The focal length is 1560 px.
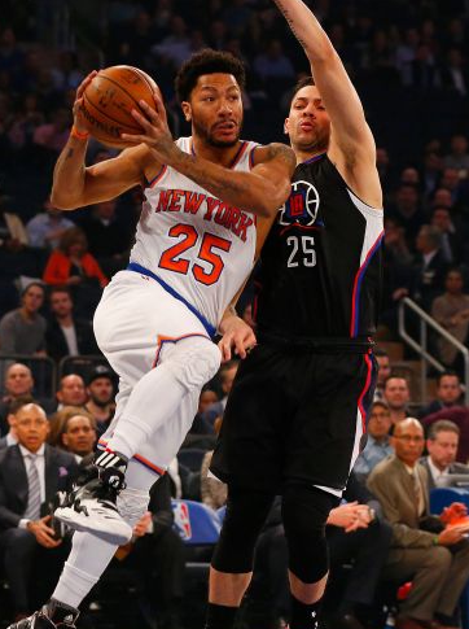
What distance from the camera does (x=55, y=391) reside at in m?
13.6

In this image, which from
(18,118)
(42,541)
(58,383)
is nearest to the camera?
(42,541)

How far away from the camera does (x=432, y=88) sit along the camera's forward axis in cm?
2198

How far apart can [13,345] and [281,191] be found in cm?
819

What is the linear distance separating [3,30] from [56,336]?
706cm

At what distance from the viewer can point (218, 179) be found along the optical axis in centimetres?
589

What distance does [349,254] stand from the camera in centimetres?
634

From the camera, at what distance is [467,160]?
66.3 feet

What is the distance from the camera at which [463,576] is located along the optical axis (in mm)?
11421

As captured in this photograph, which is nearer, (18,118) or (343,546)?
(343,546)

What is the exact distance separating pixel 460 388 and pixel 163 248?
910cm

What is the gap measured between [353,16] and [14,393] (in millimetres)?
11965

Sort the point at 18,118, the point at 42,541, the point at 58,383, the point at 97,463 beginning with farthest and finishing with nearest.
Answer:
the point at 18,118
the point at 58,383
the point at 42,541
the point at 97,463

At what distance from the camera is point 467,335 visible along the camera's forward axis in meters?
16.6

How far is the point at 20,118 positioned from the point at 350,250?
40.8 feet

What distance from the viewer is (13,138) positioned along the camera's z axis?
59.4 ft

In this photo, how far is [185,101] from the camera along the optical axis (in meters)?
6.25

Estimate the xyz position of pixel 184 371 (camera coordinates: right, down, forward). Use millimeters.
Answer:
(-185, 212, 5808)

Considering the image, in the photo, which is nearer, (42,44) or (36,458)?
(36,458)

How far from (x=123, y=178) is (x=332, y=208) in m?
0.86

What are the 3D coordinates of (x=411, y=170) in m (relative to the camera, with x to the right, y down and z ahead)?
(2.15, -1.74, 18.98)

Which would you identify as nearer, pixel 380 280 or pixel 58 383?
pixel 380 280

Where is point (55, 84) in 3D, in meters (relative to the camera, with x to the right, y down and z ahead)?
(-2.26, -2.88, 19.63)
